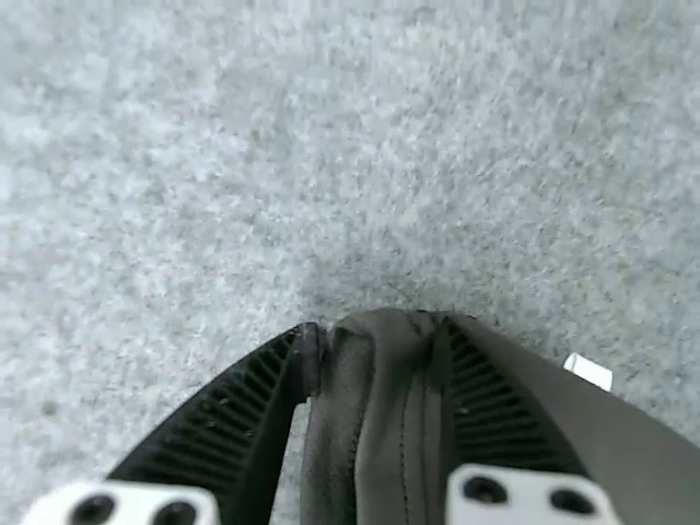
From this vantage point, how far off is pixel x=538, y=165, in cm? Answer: 12.3
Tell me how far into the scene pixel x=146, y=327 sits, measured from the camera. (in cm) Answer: 12.8
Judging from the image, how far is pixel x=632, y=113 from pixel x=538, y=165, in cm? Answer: 2.6
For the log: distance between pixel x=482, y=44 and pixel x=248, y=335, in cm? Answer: 9.2
